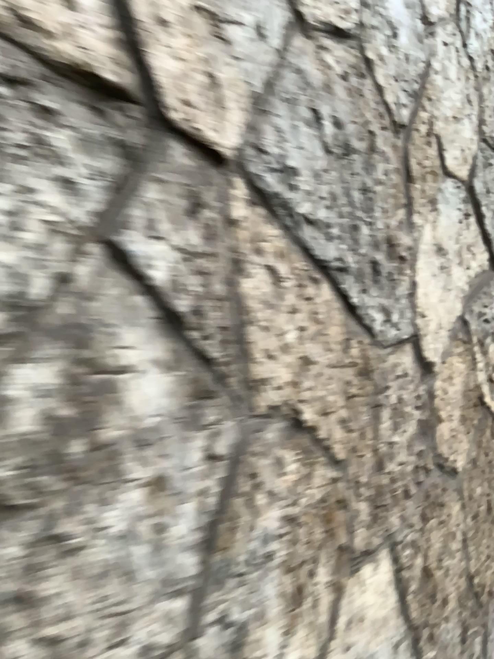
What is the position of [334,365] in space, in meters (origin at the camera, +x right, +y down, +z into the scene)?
(0.14, 0.07, 0.90)

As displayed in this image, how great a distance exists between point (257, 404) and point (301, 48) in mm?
569

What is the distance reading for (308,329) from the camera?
0.86 metres

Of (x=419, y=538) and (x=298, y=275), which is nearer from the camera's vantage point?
(x=298, y=275)

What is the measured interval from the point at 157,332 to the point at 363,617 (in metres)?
0.67

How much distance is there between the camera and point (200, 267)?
70 centimetres

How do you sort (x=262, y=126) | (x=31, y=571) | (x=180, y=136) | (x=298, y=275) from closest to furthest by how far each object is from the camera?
1. (x=31, y=571)
2. (x=180, y=136)
3. (x=262, y=126)
4. (x=298, y=275)

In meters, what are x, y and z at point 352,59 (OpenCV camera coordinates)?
(0.19, -0.48, 1.00)

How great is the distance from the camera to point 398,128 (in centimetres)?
112

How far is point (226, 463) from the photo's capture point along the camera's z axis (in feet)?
2.33

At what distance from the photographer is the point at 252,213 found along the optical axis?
2.55 ft

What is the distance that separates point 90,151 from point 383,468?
0.75 metres

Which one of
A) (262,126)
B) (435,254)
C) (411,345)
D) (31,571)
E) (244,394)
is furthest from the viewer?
(435,254)

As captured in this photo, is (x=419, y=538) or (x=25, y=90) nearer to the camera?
(x=25, y=90)

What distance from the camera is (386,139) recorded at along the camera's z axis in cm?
108

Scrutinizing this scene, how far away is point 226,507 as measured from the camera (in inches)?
27.8

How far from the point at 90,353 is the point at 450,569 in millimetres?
1060

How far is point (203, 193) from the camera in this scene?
0.71 m

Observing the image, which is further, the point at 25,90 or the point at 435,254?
the point at 435,254

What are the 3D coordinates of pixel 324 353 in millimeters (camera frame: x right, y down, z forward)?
(125, 49, 883)

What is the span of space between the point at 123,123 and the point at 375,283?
57 centimetres

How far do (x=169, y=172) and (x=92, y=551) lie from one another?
431 mm

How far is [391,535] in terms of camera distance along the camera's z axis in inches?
41.0
